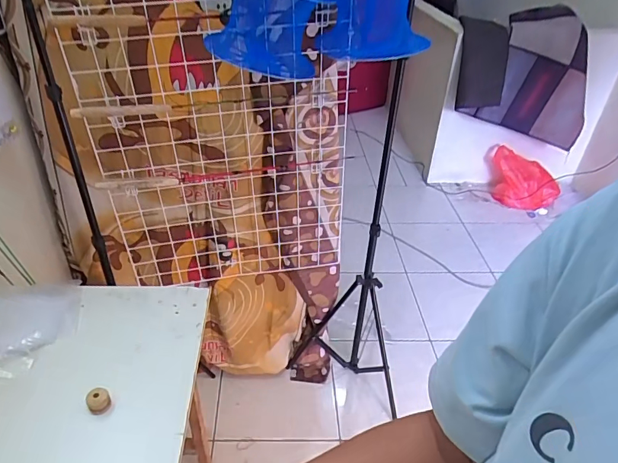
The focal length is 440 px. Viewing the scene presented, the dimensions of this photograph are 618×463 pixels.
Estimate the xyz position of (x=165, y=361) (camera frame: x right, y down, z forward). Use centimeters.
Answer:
(-26.5, 23.9, 78.7)

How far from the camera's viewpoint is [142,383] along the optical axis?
2.531 feet

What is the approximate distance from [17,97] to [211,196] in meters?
0.491

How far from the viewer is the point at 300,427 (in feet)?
4.860

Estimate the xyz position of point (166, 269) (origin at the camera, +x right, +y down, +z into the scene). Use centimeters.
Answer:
(-40.2, 10.6, 120.1)

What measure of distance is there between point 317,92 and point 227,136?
234mm

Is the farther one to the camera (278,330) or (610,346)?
(278,330)

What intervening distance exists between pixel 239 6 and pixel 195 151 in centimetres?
35.8

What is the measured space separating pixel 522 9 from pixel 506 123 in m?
0.636

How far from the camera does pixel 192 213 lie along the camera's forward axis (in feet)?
3.804

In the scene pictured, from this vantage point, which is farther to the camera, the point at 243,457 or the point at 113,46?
the point at 243,457

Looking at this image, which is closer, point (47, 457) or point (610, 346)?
point (610, 346)

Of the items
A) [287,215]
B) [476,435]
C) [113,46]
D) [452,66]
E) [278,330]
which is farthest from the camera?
[452,66]

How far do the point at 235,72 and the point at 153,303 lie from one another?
512 millimetres

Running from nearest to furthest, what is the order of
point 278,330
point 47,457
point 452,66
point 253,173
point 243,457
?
point 47,457, point 253,173, point 243,457, point 278,330, point 452,66

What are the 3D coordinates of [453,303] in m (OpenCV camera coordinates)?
(0.587, 0.295, 1.826)

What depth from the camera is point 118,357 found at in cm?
76.9

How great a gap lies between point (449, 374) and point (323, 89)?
2.618ft

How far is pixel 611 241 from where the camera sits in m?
0.241

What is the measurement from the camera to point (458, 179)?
2.653m

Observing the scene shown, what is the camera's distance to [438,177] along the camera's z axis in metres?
2.631

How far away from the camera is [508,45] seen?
2379 millimetres

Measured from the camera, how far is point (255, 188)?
1116 millimetres
